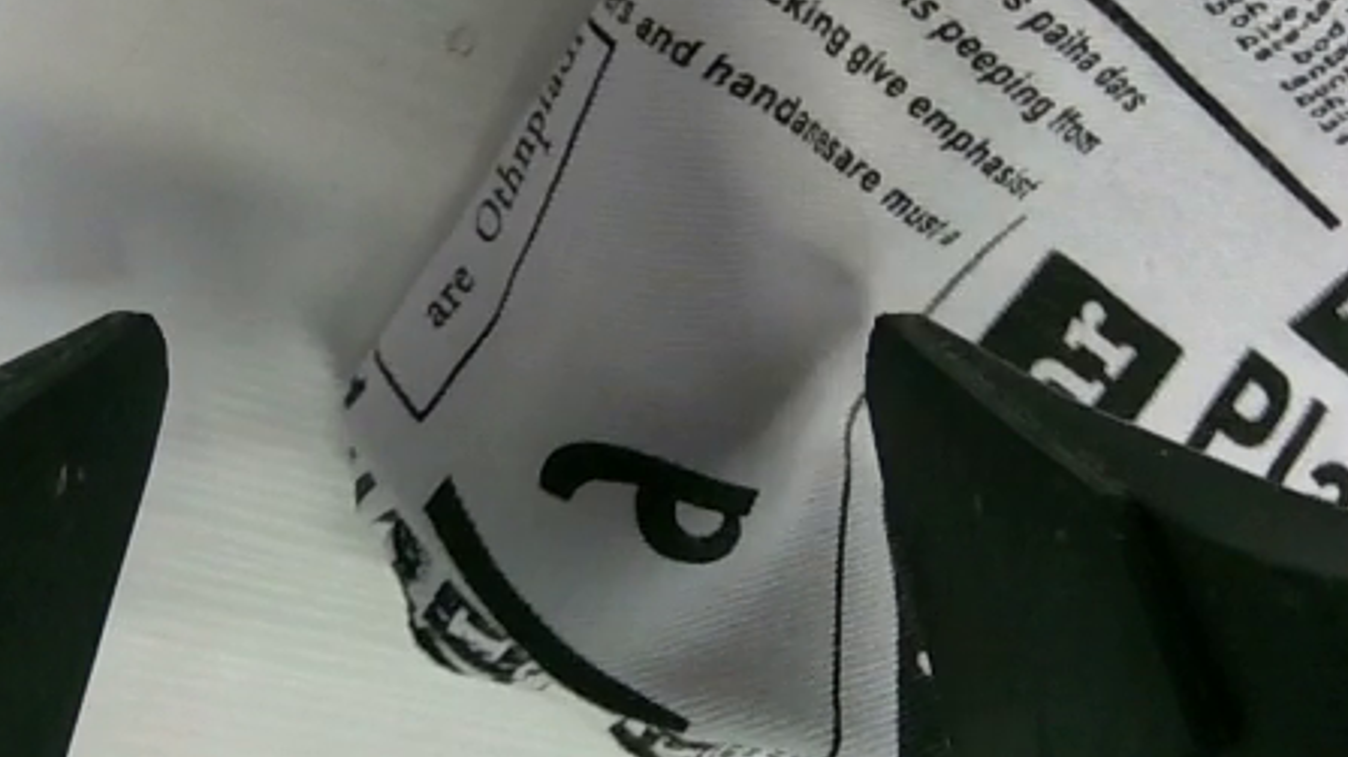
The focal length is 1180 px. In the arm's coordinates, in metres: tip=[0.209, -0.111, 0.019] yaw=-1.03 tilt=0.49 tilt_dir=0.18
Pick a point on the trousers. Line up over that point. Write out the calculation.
Trousers: at (791, 375)
Going straight down, the gripper lands at: (503, 313)
Offset right in the picture ≈ 0.037 m
Offset up in the picture ≈ -0.007 m
Picture right, in the arm's axes = (cos(yaw), sin(yaw)) = (cos(-1.03), sin(-1.03)) = (0.515, -0.857)
Picture up, in the arm's axes = (-sin(yaw), cos(yaw)) = (0.857, 0.515)
Move = offset right × picture right + offset up × picture up = 0.037 × (0.515, -0.857) + (-0.007) × (0.857, 0.515) = (0.013, -0.035) m
New position = tip + move = (0.209, -0.111) + (0.013, -0.035) = (0.222, -0.146) m
Distance to move = √(0.013² + (-0.035)²) = 0.037 m
Lined up already (within 0.02 m)? 0.037 ≥ 0.02, so no
